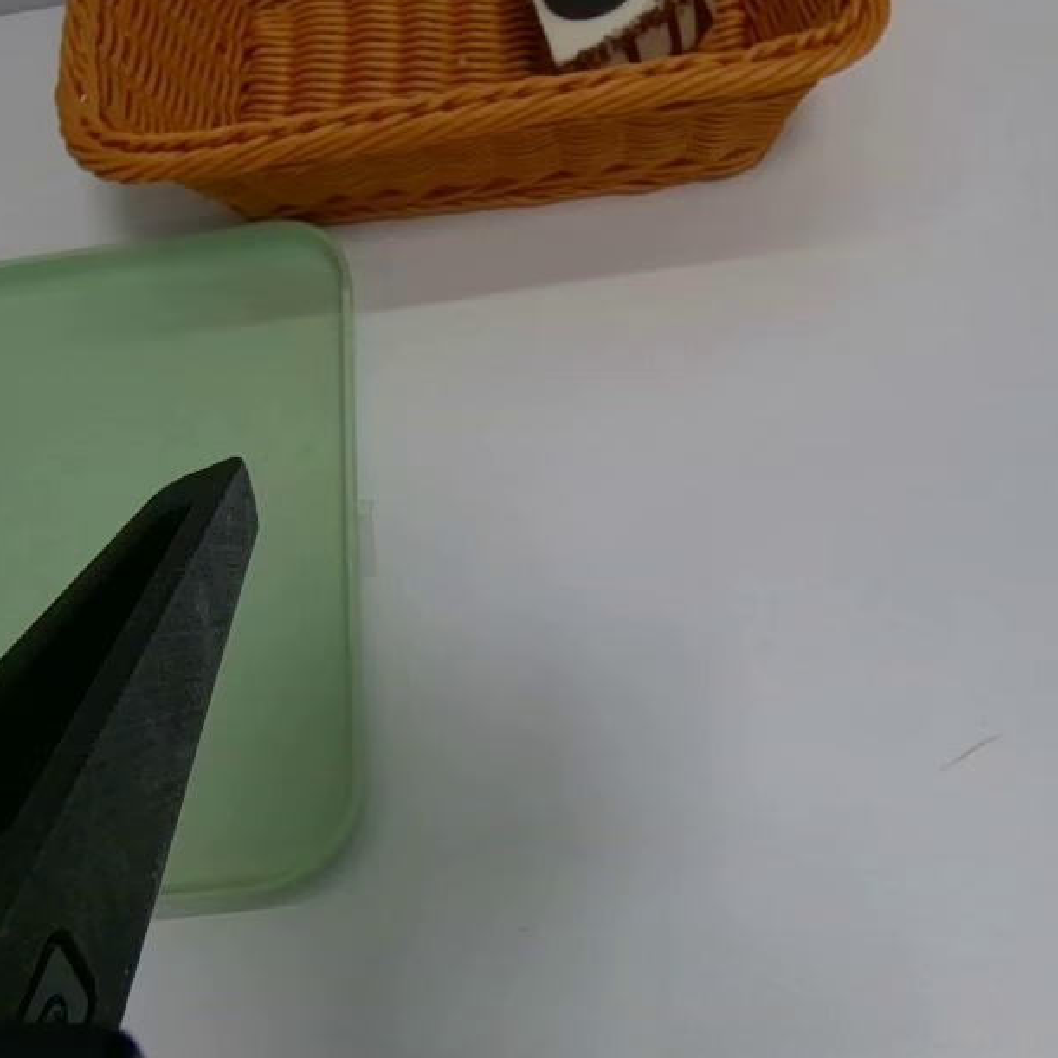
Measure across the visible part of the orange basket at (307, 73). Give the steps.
Physical span ≈ 28.2 cm
Edge pixels: (61, 66), (844, 66)
Span in pixels = 844 - 61 = 783 px
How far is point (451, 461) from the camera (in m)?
0.43
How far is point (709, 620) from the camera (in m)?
0.39
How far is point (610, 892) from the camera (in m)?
0.36
